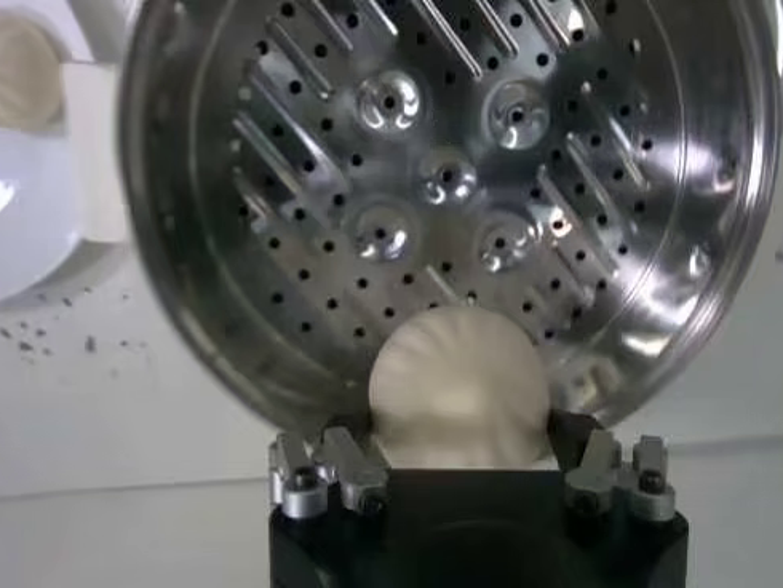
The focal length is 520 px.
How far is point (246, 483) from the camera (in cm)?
51.1
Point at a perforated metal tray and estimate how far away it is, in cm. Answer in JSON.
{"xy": [395, 158], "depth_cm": 29.5}
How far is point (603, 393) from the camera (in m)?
0.274
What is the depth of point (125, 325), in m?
0.459
